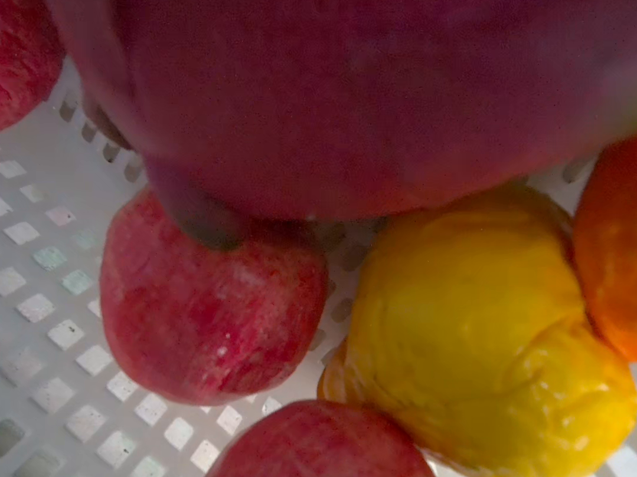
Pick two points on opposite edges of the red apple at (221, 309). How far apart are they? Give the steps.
Real size ≈ 5.1 cm
Edges: (99, 279), (314, 332)
Size in pixels = √((314 − 99)² + (332 − 279)²) = 221 px
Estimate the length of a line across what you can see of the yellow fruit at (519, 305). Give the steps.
Real size ≈ 5.2 cm
Edges: (438, 457), (567, 216)
Size in pixels = √((567 − 438)² + (457 − 216)²) = 273 px
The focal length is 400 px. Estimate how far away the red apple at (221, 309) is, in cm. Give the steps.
Distance = focal length × real size / size in pixels = 400 × 5.1 / 221 = 9.2 cm
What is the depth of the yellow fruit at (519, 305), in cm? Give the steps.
Distance = focal length × real size / size in pixels = 400 × 5.2 / 273 = 7.6 cm
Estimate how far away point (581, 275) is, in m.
0.070
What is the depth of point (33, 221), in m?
0.124
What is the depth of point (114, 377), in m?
0.113
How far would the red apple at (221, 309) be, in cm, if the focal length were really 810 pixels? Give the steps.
Distance = focal length × real size / size in pixels = 810 × 5.1 / 221 = 18.7 cm
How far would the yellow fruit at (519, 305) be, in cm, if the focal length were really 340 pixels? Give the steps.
Distance = focal length × real size / size in pixels = 340 × 5.2 / 273 = 6.5 cm
